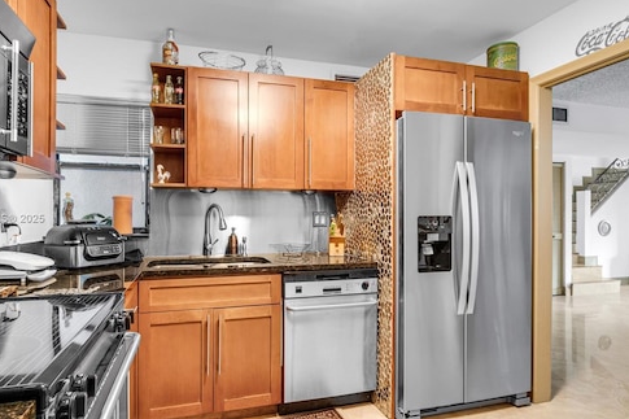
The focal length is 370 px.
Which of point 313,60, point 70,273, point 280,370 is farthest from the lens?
point 313,60

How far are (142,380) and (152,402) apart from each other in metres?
0.15

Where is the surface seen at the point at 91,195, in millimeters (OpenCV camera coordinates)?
(-1681, -106, 2721)

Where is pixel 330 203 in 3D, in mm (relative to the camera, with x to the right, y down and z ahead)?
(126, -53, 3260)

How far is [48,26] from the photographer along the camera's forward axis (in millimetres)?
1747

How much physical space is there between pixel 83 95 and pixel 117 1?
0.76 metres

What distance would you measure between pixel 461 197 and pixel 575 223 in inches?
263

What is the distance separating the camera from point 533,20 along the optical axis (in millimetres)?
2756

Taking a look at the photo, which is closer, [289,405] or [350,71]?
[289,405]

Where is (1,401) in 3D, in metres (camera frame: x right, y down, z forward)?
(-0.56, 0.35, 0.63)

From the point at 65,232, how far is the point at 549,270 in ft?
10.4

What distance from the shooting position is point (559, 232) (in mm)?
6817

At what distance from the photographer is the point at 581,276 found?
706cm

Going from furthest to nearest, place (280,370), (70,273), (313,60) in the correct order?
(313,60) → (280,370) → (70,273)

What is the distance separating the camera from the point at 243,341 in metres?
2.28

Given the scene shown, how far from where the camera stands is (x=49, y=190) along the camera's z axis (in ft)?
8.35

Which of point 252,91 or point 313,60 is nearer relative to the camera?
point 252,91

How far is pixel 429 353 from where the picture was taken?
93.0 inches

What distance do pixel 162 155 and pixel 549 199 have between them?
2.84 meters

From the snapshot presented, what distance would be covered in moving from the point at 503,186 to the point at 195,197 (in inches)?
87.7

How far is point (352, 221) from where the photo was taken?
118 inches

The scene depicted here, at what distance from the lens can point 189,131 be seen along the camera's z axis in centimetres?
257
